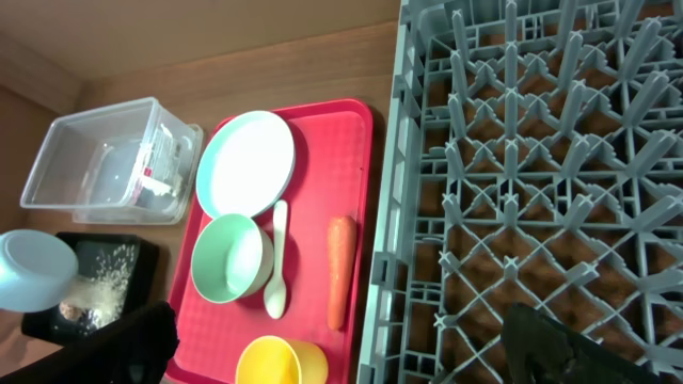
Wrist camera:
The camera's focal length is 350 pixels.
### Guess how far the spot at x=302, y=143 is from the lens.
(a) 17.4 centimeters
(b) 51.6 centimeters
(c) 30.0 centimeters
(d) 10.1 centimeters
(b) 51.6 centimeters

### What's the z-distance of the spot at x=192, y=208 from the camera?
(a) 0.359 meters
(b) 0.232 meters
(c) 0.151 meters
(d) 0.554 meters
(d) 0.554 meters

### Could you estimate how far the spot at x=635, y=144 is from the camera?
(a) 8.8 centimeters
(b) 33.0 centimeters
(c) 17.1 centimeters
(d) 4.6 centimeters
(b) 33.0 centimeters

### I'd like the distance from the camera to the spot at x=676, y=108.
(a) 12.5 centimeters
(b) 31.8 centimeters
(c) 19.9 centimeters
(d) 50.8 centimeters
(b) 31.8 centimeters

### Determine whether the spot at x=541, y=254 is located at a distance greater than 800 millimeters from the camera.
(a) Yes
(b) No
(b) No

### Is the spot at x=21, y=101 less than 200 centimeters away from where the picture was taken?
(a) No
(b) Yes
(b) Yes

